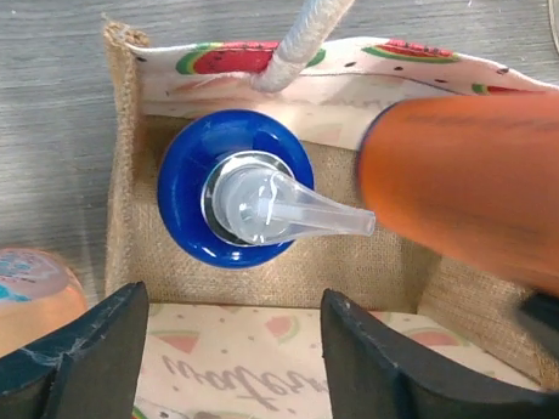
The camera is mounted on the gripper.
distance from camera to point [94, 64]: 27.2 cm.
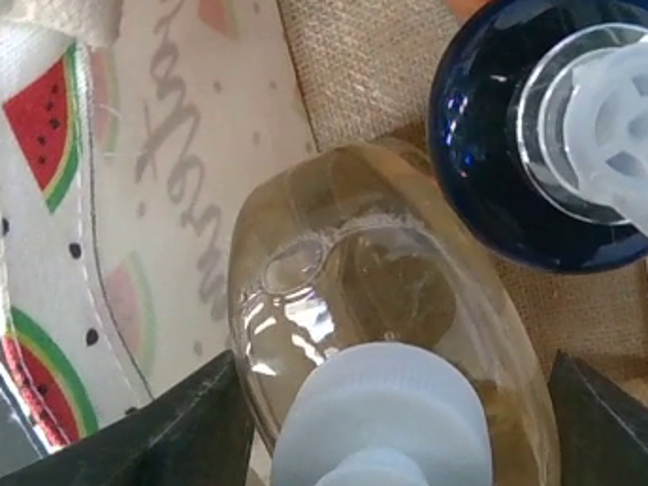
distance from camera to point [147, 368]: 15.1 cm.
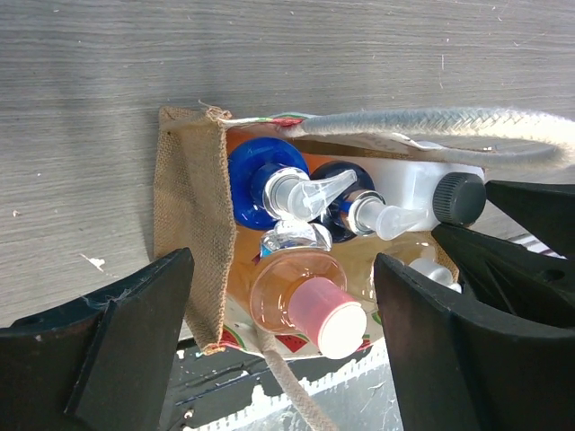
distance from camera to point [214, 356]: 37.3 cm.
